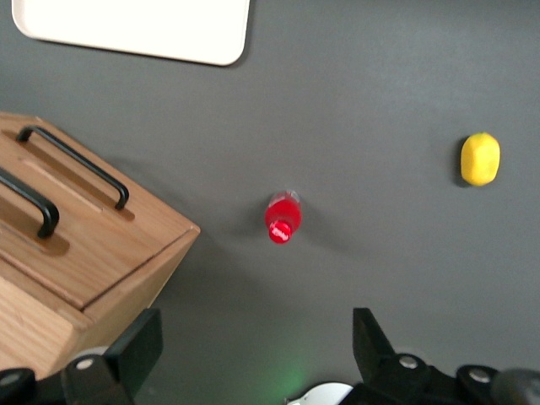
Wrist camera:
<question>Suppose someone pokes the yellow lemon so it slides left in the picture; does it go toward the centre or away from the centre of the frame?</question>
<answer>Toward the centre.</answer>
<question>Which direction, left or right, would the bottle at (283, 211) need to go to end up on the other side of the yellow lemon as seen by the camera?</question>
<answer>Right.</answer>
